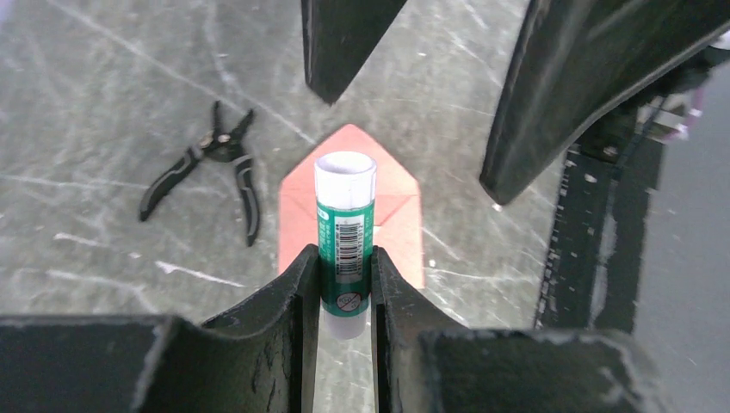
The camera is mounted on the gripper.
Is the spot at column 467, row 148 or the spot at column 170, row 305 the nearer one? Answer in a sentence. Looking at the spot at column 467, row 148 and the spot at column 170, row 305, what sits nearer the lens is the spot at column 170, row 305.
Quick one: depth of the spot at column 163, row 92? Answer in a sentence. From the viewpoint of this photo, the spot at column 163, row 92 is 44.2 centimeters away.
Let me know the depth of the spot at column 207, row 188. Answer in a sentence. In this image, the depth of the spot at column 207, row 188 is roughly 42.7 centimeters.
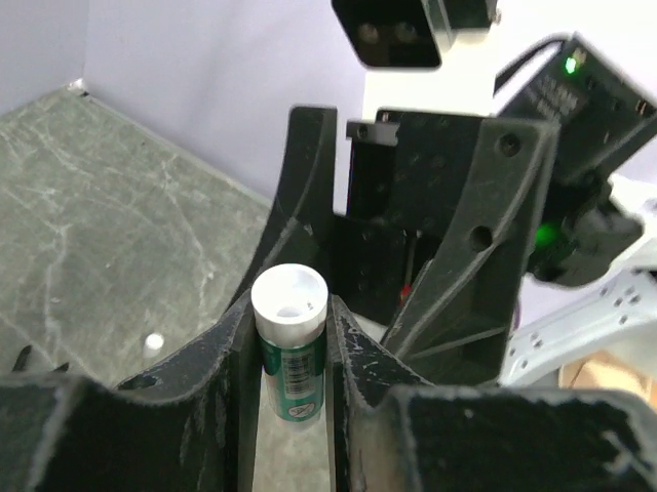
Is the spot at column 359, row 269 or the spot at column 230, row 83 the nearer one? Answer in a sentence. Looking at the spot at column 359, row 269 and the spot at column 230, row 83, what sits nearer the lens is the spot at column 359, row 269.
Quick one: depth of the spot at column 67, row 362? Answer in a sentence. From the viewpoint of this photo, the spot at column 67, row 362 is 46.3 centimeters away.
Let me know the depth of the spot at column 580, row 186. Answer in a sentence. In this image, the depth of the spot at column 580, row 186 is roughly 24.3 centimeters.
